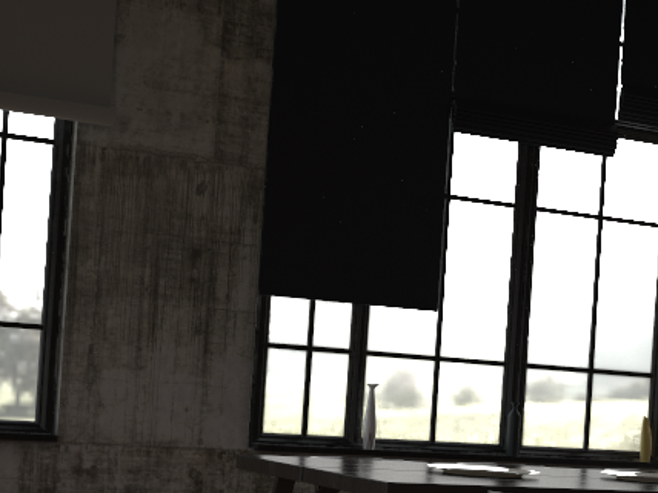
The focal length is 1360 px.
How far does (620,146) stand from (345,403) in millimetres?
2686

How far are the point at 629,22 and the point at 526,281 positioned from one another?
6.30 feet

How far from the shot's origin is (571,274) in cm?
914

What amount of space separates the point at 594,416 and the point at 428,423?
1285mm

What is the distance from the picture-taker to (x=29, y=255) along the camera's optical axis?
761 cm

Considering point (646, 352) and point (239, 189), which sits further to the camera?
point (646, 352)

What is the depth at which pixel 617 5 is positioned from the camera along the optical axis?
9.33 meters

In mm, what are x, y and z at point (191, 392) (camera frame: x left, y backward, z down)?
(796, -7841, 844)

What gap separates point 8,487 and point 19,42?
242cm

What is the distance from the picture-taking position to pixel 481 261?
885 cm

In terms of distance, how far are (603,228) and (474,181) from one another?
3.43 ft

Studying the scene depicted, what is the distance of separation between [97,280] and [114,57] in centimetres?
125

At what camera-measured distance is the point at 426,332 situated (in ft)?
28.3

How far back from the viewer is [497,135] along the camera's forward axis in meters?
8.85

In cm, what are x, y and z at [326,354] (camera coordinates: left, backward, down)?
(1, -833, 66)

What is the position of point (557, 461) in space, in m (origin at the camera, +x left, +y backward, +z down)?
(-1.49, -8.81, 1.40)

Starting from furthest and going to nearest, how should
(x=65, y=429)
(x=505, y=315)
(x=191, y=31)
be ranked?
1. (x=505, y=315)
2. (x=191, y=31)
3. (x=65, y=429)

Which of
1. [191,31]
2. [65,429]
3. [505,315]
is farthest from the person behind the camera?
[505,315]

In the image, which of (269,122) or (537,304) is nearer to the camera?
(269,122)

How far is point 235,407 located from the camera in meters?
7.95

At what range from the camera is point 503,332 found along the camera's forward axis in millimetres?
8887

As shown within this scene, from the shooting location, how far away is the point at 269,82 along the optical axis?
8194 millimetres

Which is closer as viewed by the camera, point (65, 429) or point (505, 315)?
point (65, 429)
